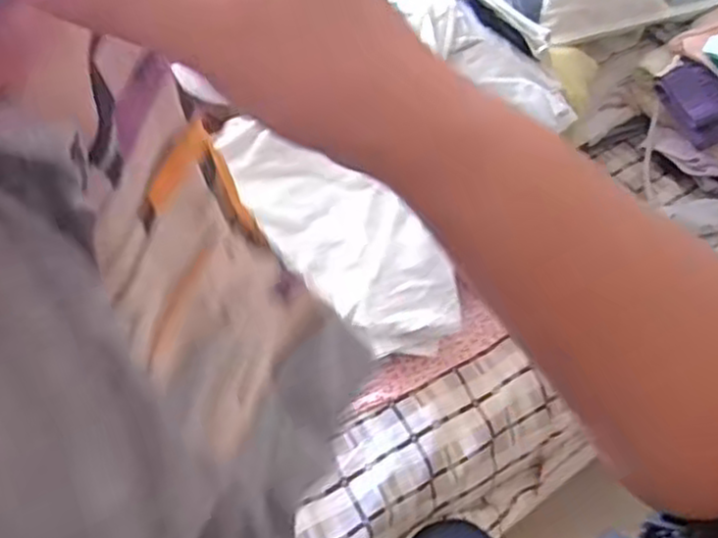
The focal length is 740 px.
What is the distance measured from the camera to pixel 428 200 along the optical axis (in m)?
0.223

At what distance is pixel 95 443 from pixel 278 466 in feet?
0.723

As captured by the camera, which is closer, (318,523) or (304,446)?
(304,446)

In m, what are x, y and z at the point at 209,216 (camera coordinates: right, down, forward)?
(-0.065, -0.024, 0.330)

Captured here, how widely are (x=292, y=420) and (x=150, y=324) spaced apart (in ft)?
0.581

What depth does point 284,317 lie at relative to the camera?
17.87 inches

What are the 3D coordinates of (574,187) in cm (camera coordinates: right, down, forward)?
(6.4, -2.4, 21.5)

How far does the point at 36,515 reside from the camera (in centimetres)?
25.1

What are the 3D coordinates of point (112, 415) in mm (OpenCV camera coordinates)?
(-82, 49, 262)

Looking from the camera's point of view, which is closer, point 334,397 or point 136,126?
point 136,126

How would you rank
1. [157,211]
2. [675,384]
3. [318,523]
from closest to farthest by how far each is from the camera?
[675,384], [157,211], [318,523]

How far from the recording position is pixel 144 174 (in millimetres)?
272

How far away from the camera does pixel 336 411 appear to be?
0.478 m

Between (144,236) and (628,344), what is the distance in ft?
0.585

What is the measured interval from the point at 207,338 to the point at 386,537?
1.155ft

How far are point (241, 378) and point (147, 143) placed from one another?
0.194 meters

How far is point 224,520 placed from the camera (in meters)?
0.455

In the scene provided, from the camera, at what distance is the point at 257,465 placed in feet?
1.499

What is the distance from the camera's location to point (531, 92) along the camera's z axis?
2.546ft

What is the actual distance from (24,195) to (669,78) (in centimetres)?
83.9

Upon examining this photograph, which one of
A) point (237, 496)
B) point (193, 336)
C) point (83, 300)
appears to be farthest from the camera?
point (237, 496)

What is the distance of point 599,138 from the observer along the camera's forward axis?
3.154ft

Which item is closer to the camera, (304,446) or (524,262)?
(524,262)
